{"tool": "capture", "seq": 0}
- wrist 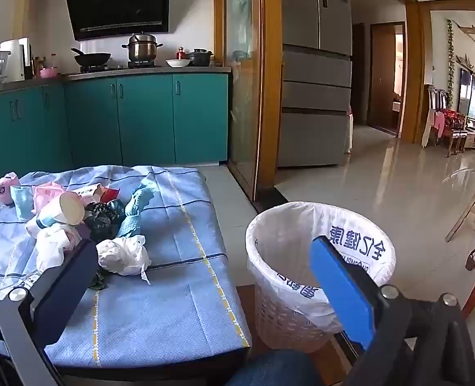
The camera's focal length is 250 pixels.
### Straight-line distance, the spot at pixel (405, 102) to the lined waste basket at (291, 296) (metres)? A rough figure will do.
4.4

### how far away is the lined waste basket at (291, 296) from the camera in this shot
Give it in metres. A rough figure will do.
0.3

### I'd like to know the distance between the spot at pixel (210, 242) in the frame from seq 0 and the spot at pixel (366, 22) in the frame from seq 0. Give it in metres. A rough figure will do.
5.3

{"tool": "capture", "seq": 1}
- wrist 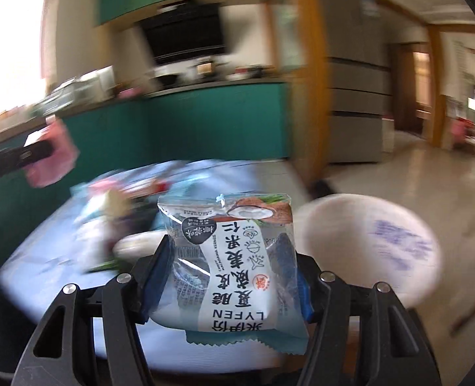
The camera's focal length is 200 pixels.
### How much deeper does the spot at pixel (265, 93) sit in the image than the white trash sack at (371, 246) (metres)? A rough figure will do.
1.2

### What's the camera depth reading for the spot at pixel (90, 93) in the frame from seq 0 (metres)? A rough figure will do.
1.5

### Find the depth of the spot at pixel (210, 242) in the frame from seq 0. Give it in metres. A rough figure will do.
0.4

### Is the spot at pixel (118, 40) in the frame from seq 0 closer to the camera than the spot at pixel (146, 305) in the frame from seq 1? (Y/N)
N

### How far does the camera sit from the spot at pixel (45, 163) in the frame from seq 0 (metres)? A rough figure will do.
1.2

